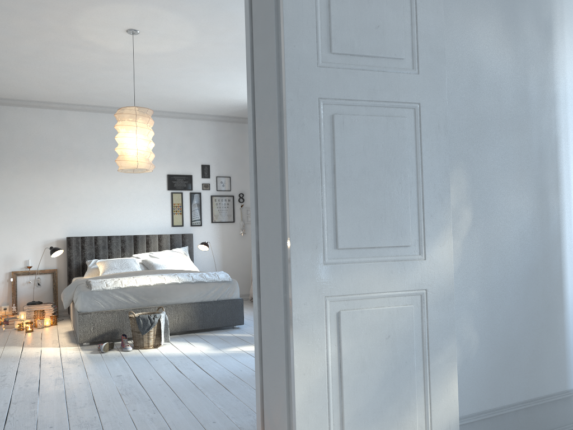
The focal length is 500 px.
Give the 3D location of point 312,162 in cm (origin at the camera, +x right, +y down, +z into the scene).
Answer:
(9, -22, 178)

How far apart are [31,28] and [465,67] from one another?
3720 millimetres

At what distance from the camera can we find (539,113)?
2.45m

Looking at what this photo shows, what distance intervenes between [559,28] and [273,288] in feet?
6.60

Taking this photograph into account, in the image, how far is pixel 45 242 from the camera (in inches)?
256

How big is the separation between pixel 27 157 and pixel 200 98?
2.37 metres

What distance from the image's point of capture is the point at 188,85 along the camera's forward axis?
599 centimetres

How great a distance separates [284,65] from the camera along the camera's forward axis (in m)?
1.77

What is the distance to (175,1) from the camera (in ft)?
12.6

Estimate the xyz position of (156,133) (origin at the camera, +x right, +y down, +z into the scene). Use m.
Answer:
(-1.87, -1.31, 7.18)

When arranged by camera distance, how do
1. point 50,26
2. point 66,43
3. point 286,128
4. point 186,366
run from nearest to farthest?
point 286,128, point 186,366, point 50,26, point 66,43

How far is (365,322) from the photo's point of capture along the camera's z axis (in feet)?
5.99

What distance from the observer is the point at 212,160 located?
753 cm

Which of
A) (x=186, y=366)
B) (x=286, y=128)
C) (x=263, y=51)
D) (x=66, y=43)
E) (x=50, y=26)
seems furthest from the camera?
(x=66, y=43)

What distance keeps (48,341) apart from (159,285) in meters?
1.23

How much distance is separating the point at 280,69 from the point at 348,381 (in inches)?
46.1

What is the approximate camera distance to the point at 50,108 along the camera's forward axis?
6.57 meters

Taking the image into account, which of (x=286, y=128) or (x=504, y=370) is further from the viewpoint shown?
(x=504, y=370)

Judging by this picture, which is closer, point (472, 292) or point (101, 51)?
point (472, 292)

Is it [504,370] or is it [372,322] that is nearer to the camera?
[372,322]

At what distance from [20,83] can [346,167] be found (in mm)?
5254

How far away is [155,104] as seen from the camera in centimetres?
677

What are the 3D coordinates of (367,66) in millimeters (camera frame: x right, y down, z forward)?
(306, -590, 1862)
